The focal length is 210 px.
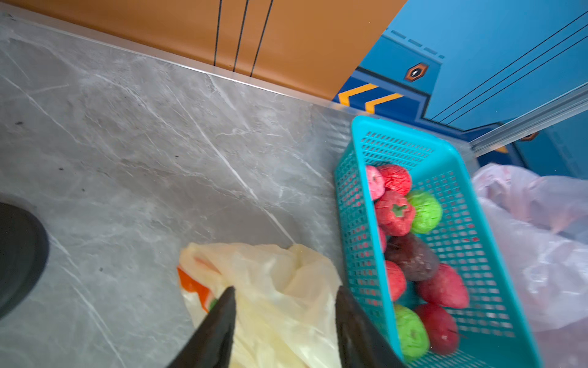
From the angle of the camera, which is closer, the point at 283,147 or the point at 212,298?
the point at 212,298

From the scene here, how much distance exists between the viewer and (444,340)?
11.70 inches

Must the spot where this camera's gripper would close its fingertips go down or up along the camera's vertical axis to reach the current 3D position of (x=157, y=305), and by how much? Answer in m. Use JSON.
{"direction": "down", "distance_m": 0.079}

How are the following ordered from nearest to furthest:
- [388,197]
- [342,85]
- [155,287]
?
[155,287]
[388,197]
[342,85]

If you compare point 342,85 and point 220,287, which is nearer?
point 220,287

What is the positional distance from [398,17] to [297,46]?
17.7 cm

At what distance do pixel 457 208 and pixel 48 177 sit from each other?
607mm

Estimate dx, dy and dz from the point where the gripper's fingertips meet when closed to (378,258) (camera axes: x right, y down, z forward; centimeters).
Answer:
(10.5, 3.4, 14.4)

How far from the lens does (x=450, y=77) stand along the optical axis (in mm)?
472

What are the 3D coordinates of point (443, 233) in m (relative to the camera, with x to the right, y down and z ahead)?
(0.298, 0.094, 0.394)

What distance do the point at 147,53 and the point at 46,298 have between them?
0.329 metres

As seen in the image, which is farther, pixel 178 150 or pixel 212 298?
pixel 178 150

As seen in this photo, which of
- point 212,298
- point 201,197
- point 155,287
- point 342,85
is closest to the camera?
point 212,298

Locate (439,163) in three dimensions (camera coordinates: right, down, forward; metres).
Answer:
(0.304, -0.033, 0.414)

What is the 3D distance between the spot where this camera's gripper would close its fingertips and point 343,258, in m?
0.270

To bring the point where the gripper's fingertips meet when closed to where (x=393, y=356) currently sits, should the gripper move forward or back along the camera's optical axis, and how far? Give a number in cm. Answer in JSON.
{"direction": "back", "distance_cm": 3.6}

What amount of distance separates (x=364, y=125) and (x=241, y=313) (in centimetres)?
29.1

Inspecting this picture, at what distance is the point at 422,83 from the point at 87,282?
0.668m

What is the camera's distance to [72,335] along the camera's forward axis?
0.643ft

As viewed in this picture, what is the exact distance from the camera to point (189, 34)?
35.3 centimetres

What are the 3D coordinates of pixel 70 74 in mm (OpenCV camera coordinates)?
(-295, -135, 278)

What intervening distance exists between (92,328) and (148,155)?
7.30 inches

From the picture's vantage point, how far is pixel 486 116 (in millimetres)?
606

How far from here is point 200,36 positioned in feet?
1.169

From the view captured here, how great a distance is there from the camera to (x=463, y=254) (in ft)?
1.192

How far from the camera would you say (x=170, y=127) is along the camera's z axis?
0.998ft

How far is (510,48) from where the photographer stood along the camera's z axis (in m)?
0.418
